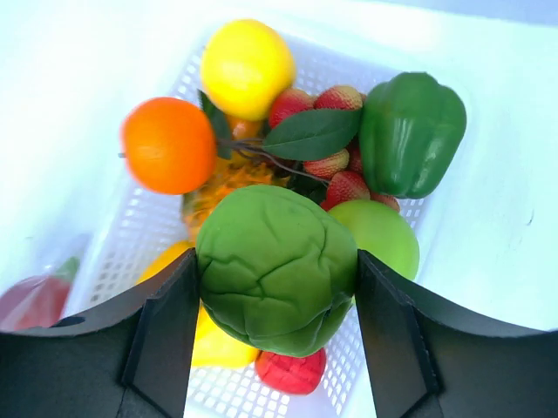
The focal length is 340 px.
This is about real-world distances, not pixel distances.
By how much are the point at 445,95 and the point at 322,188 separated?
0.13 meters

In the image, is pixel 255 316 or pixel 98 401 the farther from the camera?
pixel 255 316

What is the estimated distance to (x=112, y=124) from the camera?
41.5 cm

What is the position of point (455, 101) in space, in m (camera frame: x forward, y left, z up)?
(0.249, -0.127, 0.082)

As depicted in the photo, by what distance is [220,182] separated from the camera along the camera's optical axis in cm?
29.4

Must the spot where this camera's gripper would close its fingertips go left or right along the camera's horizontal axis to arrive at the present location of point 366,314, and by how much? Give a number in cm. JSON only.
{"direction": "right", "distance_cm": 3.2}

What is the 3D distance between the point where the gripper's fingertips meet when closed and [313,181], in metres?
0.18

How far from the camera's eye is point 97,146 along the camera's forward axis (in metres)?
0.41

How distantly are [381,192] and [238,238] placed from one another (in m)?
0.18

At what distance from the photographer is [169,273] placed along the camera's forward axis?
112mm

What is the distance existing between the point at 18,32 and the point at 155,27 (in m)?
0.18

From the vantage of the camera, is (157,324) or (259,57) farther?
(259,57)

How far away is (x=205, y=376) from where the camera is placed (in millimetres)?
315

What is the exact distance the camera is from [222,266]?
0.12 m

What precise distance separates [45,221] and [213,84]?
0.961 ft

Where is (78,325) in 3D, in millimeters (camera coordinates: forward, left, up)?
(70, 42, -23)

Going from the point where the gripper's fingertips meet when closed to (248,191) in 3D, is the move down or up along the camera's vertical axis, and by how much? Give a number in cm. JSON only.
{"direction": "up", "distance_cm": 2.8}

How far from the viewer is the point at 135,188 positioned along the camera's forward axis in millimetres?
307

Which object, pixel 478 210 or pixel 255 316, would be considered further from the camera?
pixel 478 210

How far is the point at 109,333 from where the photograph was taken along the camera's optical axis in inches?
2.52

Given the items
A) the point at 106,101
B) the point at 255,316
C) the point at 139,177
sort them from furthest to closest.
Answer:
the point at 106,101, the point at 139,177, the point at 255,316

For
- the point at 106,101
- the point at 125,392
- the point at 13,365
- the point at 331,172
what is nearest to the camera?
the point at 13,365

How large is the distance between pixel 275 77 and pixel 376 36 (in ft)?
0.62

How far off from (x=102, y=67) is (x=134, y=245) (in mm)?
247

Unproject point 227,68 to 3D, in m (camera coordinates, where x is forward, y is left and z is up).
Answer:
(0.268, 0.043, 0.114)

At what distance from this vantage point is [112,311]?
0.267 feet

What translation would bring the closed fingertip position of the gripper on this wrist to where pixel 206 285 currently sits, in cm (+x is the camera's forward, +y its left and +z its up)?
(-2.2, 2.7, -0.8)
